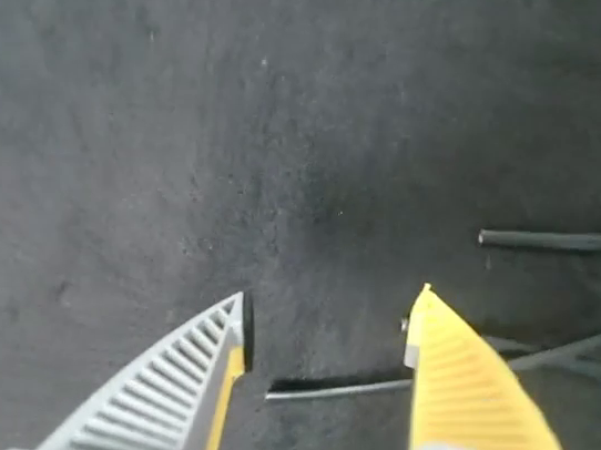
What distance separates the point at (x=428, y=144) from the camera?
Options: 11.4 in | 5.6 in
5.6 in
What distance separates the point at (x=493, y=316) from the camera?
Options: 3.9 in | 6.2 in | 2.5 in
6.2 in
What distance separates the point at (x=480, y=362) from the camera?
Options: 3.9 in | 2.1 in
3.9 in
What distance separates the point at (x=84, y=287) from the camera?
Options: 6.0 in | 12.1 in
6.0 in
What distance separates the point at (x=468, y=368) from the camera?
Options: 3.9 in | 7.8 in | 2.7 in | 5.5 in
3.9 in
